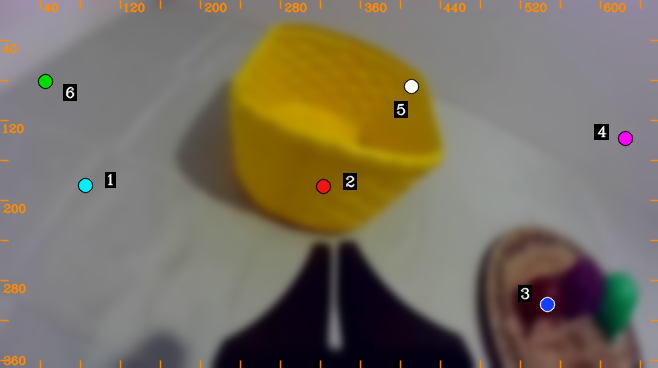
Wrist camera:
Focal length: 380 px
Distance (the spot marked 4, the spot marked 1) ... 98.0 cm.
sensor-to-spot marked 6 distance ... 38.2 cm.
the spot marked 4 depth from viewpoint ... 66.1 cm.
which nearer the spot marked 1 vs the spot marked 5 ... The spot marked 1.
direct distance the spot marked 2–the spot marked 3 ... 27.5 cm.
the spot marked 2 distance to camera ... 30.7 cm.
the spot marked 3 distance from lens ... 34.6 cm.
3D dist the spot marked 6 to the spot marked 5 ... 47.6 cm.
